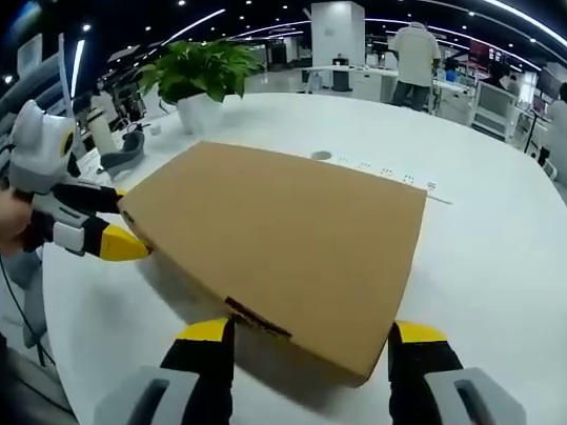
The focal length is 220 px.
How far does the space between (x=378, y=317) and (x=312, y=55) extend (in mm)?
5999

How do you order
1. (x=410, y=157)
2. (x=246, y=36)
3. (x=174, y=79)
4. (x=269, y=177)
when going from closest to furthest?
1. (x=269, y=177)
2. (x=410, y=157)
3. (x=174, y=79)
4. (x=246, y=36)

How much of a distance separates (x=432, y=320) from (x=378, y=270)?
0.127 m

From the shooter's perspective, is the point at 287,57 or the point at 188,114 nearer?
the point at 188,114

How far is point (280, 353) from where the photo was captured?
6.34 inches

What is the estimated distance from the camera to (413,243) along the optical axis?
0.374 ft

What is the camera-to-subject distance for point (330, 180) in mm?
167

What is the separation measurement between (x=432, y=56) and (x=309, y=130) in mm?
2280

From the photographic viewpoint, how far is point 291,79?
4954mm

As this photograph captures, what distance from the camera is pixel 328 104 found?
2.466 feet

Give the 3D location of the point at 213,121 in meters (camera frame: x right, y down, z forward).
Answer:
(-0.232, -0.295, 0.652)

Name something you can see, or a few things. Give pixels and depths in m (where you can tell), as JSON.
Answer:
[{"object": "plant", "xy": [198, 72], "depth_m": 0.498}, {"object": "thin white strip", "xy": [382, 173]}, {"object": "box", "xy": [287, 240], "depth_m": 0.129}]

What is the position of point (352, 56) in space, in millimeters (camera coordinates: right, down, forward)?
(1546, -3790, 4164)

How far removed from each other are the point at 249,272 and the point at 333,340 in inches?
2.22

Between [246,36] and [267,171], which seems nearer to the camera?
[267,171]

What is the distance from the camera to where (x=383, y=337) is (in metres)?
0.080

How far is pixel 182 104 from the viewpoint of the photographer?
56.8 centimetres

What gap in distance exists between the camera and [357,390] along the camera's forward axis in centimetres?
12.6
